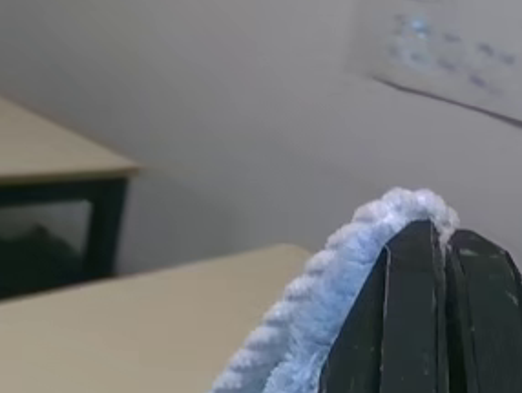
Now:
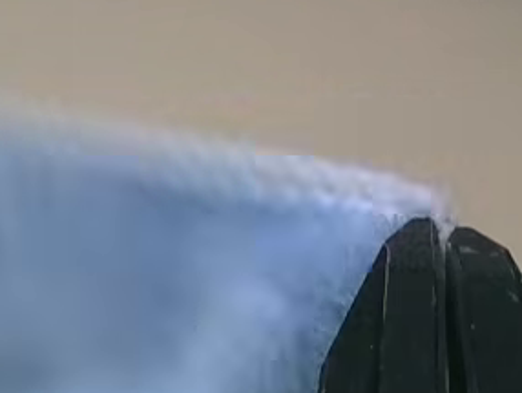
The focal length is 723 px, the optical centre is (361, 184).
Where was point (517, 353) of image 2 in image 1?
on the gripper
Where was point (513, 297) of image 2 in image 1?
on the gripper
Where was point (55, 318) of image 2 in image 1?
out of view
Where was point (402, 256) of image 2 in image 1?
on the gripper
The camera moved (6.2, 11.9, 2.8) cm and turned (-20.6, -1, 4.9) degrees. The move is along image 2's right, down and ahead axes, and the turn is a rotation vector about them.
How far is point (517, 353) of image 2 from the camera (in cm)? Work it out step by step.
Match in image 1: it moves with the camera, so can't triangulate
Depth: about 8.9 cm
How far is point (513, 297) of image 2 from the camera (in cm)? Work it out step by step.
Match in image 1: it moves with the camera, so can't triangulate
Depth: about 10.0 cm
